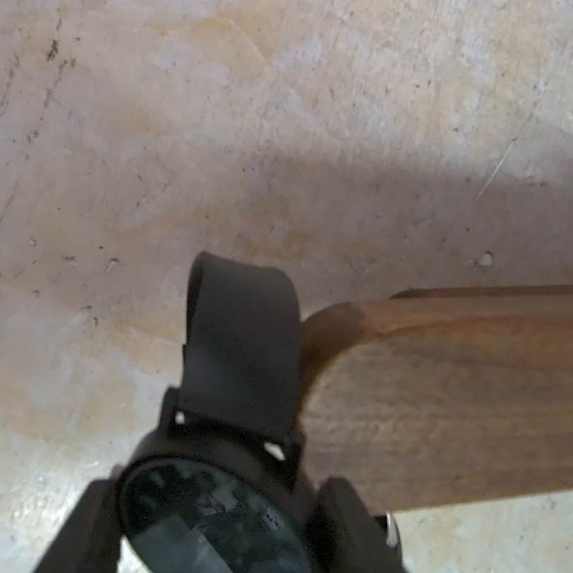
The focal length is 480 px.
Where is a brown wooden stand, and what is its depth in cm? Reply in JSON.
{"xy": [476, 393], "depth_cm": 12.1}
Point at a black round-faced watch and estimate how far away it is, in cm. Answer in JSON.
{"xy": [216, 494], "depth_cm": 8.1}
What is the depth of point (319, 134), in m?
0.211
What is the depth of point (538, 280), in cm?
22.5
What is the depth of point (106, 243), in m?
0.191
